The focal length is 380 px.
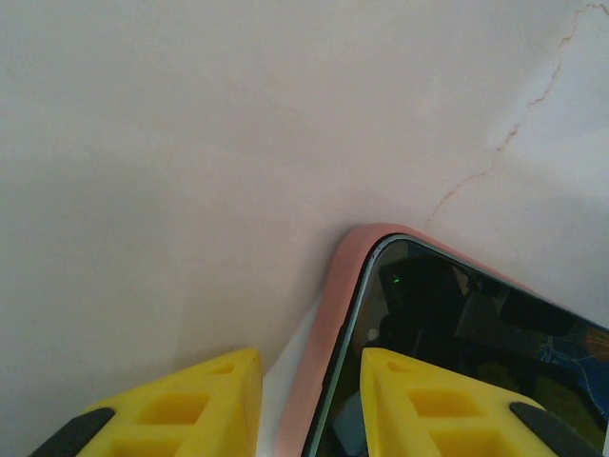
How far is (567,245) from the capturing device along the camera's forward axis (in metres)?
0.17

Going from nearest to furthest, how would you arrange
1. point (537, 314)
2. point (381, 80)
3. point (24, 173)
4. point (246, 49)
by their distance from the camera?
point (24, 173)
point (246, 49)
point (381, 80)
point (537, 314)

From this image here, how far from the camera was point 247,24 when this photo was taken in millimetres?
90

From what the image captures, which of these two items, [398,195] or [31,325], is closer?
[31,325]

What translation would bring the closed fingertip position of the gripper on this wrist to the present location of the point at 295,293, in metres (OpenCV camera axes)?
(-0.004, -0.017, 0.007)

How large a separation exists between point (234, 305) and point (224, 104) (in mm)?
48

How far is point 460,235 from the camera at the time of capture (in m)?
0.13

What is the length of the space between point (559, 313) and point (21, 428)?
0.17m

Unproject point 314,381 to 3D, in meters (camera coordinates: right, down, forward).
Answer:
(0.002, 0.038, 0.094)

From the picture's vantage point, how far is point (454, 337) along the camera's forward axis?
0.11 meters

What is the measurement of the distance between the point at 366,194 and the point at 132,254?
0.214 ft

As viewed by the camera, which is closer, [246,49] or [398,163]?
[246,49]

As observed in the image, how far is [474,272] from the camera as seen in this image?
0.379 ft

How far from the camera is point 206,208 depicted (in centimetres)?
8.7

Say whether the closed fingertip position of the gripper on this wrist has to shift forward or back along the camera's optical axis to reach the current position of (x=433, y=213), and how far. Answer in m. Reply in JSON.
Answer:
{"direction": "forward", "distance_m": 0.032}

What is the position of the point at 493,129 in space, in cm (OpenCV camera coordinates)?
(7.1, -3.7, 14.0)

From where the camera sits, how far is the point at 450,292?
0.11 m

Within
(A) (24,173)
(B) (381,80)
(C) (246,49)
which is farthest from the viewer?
(B) (381,80)

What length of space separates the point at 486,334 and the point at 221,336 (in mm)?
86

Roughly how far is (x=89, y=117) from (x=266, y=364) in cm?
7.0

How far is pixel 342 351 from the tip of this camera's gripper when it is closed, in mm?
9

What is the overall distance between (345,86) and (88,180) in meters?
0.07

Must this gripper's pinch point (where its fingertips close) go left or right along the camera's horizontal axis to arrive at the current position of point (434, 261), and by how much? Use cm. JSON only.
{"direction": "right", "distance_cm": 3.6}

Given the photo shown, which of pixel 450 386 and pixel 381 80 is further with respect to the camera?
pixel 381 80

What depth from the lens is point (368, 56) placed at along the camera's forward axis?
0.11m

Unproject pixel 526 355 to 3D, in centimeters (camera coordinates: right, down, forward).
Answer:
(8.0, 4.6, 13.4)

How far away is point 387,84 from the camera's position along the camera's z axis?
0.371ft
